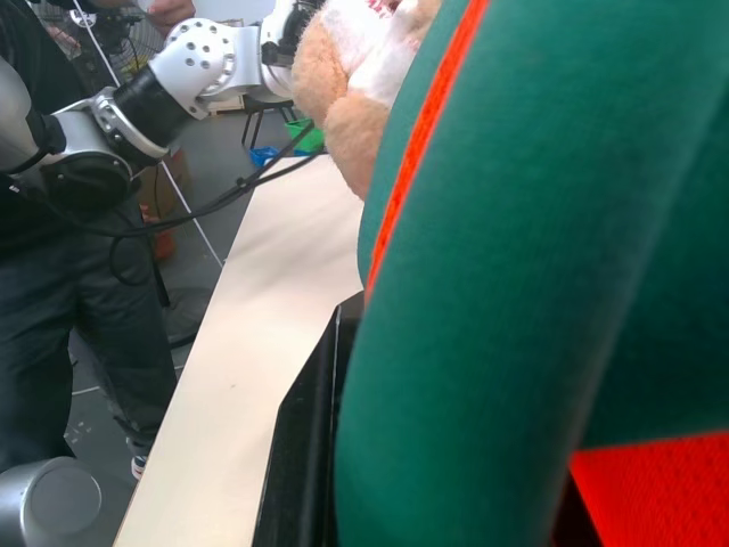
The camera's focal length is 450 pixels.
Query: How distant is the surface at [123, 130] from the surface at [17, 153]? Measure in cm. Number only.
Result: 7.0
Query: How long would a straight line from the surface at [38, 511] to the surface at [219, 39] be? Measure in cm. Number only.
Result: 38.3
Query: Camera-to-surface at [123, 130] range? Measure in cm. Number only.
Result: 34.0
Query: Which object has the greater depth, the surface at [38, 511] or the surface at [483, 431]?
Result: surface at [38, 511]
